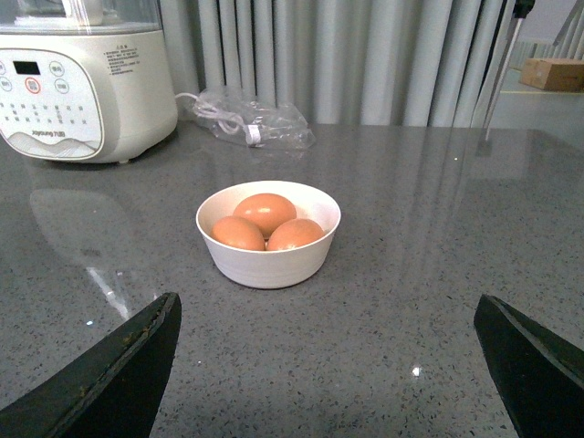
Pulling the white kitchen appliance located at (88, 95) to centre it in the picture: is the leading edge its left or right side? Answer: right
For the longest reach from an image edge to the white kitchen appliance located at (88, 95), should the arm enter from the right or left edge? Answer: right
If pixel rows were numbered from the bottom of the photo upward, which of the white kitchen appliance located at (88, 95) or the brown egg located at (295, 233) would sit on a lower-numbered row? Answer: the brown egg
If paint floods the photo upward from the bottom, does the brown egg located at (295, 233) stay clear of it longer than the white kitchen appliance located at (88, 95)? Answer: no
Is it a mistake to try to cover the brown egg located at (295, 233) with a cloth cut exactly to the outline of the white bowl located at (262, 269)? Answer: no
If the gripper always grabs whichever remaining object is closest to the camera, would it grab the brown egg located at (295, 233) earlier than the white kitchen appliance located at (88, 95)? Answer: yes
